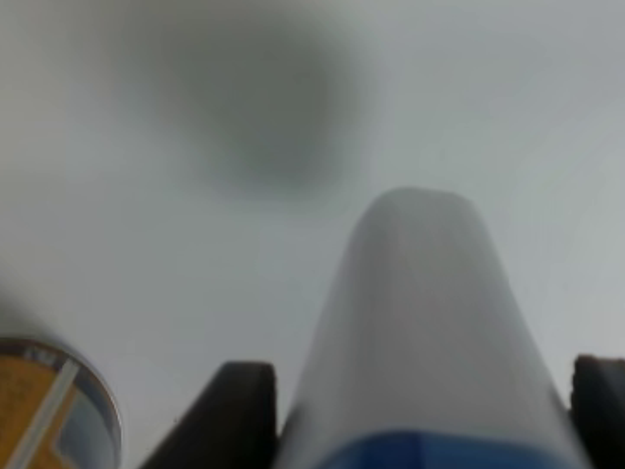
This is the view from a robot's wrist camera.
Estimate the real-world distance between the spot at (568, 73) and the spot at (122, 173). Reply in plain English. The direct distance between the spot at (568, 73) and the spot at (122, 173) works out to 12.9 centimeters.
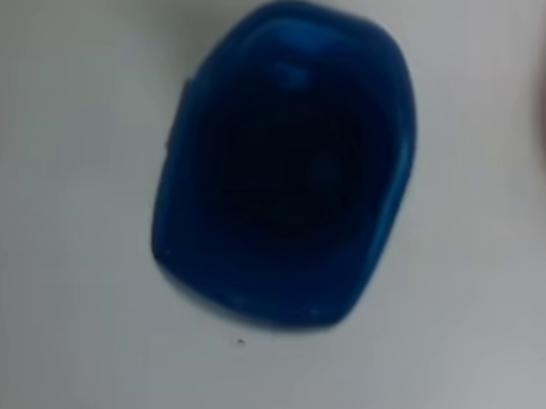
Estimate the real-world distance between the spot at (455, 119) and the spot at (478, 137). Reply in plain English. The direct distance between the spot at (455, 119) and the spot at (478, 137) works out to 0.8 centimeters.
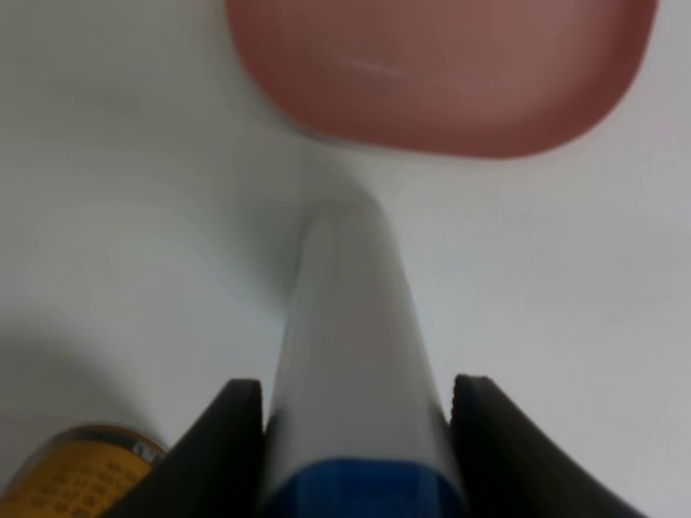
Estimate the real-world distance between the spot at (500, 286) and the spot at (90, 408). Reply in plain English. The direct distance between the spot at (500, 286) and the spot at (90, 408) works out to 15.6 centimeters.
